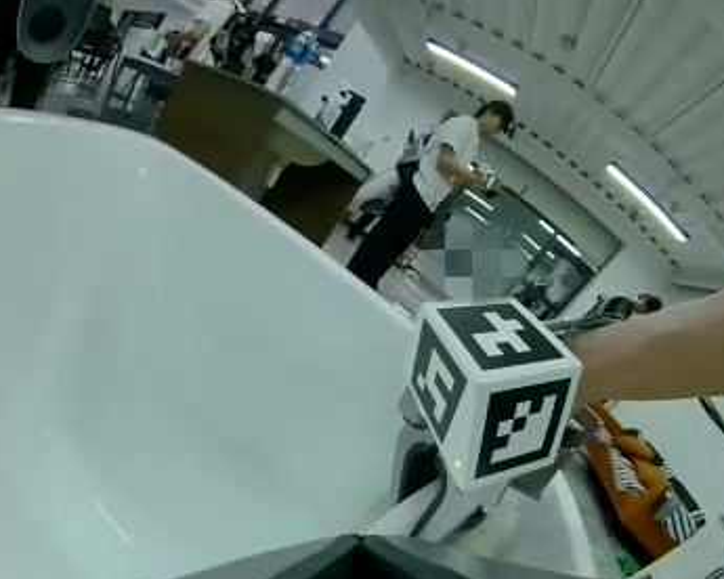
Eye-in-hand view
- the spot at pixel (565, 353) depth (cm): 14.3
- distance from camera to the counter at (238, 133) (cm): 87.6
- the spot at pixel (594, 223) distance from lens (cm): 468.9
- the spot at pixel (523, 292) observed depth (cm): 513.0
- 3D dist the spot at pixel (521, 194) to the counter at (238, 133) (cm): 533.7
